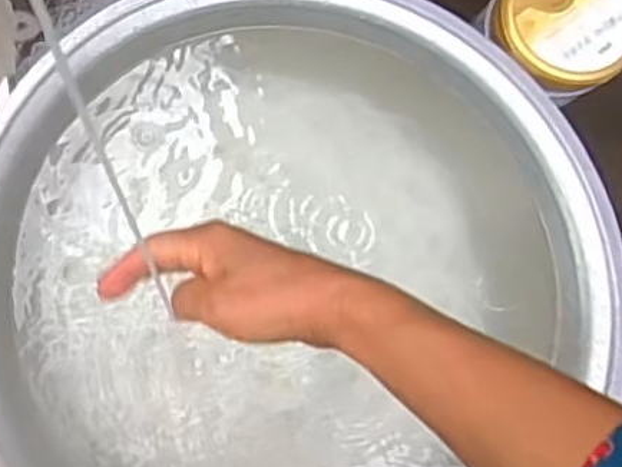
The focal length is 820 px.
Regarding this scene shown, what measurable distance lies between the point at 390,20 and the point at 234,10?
143mm

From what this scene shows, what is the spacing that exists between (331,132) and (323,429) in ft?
0.906

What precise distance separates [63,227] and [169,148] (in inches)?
4.80

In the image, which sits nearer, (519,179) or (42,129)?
(42,129)

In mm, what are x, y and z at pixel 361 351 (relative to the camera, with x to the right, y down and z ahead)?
(22, 55, 414)

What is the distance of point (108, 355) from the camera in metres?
0.713

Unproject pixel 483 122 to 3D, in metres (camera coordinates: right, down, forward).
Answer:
(0.155, -0.106, 0.792)

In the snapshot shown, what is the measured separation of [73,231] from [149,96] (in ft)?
0.469

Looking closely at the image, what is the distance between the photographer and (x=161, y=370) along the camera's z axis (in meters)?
0.727

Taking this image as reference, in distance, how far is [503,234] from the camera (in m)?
0.810

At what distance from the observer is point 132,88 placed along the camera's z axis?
733 mm

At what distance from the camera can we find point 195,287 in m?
0.429

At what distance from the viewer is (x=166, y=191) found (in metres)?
0.747

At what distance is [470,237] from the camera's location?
0.829 meters

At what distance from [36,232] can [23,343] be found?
0.096 metres

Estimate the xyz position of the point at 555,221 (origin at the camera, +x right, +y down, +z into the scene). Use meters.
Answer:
(0.210, -0.015, 0.784)

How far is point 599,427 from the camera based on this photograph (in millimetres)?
369

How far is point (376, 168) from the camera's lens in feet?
2.730

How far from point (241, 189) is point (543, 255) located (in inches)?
10.80
